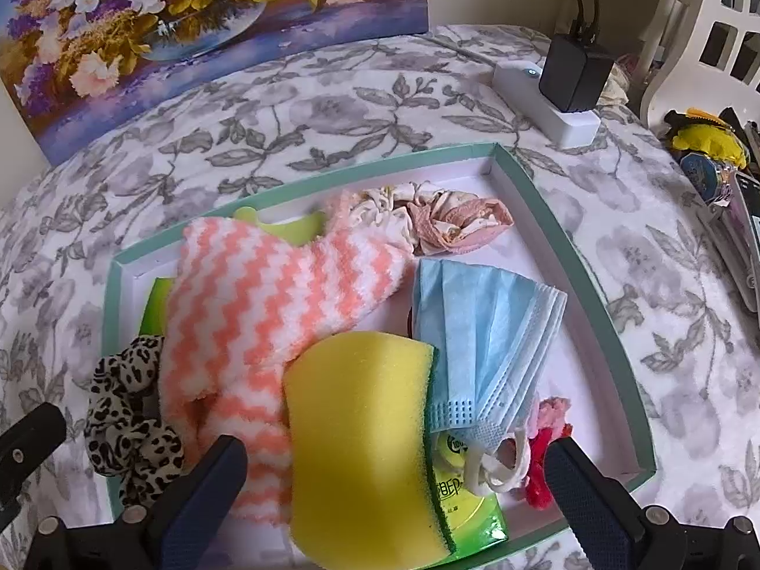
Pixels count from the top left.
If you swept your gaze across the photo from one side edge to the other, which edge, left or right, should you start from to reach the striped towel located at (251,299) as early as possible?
left
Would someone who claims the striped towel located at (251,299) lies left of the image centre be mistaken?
no
